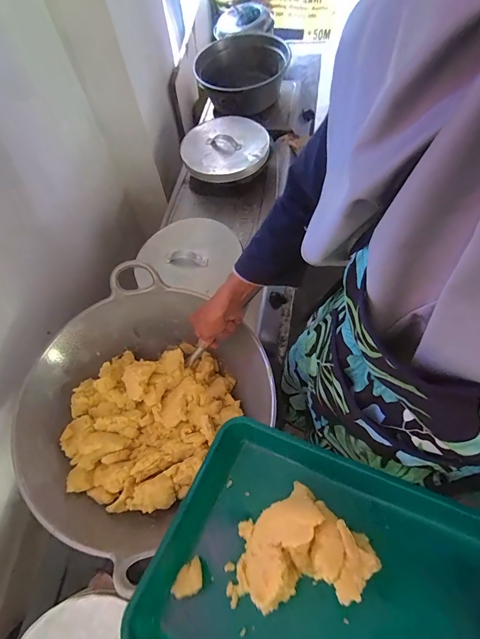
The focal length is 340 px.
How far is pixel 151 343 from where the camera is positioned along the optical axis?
28.81 inches

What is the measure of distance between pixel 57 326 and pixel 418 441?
2.602 feet

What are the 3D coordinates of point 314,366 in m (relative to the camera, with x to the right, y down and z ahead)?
(0.111, 0.070, 0.502)

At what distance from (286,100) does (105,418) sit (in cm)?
113.3

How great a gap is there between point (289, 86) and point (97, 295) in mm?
948

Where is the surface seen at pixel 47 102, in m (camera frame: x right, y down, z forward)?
(-0.536, -0.604, 0.941)

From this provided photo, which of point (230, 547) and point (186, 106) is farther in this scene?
point (186, 106)

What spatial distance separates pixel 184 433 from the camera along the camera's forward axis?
61.1 centimetres

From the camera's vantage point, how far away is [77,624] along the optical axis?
0.499 m

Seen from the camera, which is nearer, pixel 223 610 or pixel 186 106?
pixel 223 610

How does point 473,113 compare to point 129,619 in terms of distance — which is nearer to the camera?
point 473,113

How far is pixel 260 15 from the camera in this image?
4.059 feet

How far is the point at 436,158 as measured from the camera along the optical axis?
16.2cm

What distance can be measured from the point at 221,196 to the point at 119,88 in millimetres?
571

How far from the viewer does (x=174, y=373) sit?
0.634 m

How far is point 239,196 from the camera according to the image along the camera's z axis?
37.57 inches

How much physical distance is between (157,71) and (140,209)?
0.585 meters

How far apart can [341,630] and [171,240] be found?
2.412 ft

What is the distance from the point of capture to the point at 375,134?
0.197 metres

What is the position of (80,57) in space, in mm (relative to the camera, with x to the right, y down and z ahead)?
(-447, -735, 947)

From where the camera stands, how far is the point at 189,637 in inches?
14.10

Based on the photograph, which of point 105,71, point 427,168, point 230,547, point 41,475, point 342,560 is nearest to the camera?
point 427,168

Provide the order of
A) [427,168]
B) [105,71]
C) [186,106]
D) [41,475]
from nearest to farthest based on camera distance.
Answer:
[427,168], [41,475], [105,71], [186,106]
